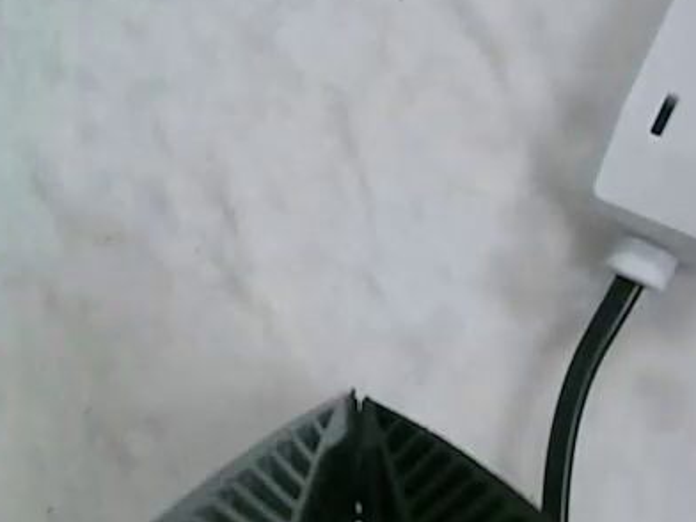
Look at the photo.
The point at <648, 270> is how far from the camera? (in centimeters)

Approximately 12.8 cm

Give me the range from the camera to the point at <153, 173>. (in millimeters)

Approximately 168 mm

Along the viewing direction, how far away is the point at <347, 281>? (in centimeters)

Approximately 15.2 cm

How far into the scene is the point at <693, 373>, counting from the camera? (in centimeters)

Approximately 13.1 cm

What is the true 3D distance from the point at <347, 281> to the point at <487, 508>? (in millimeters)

Approximately 61 mm

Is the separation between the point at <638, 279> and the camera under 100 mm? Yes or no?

No

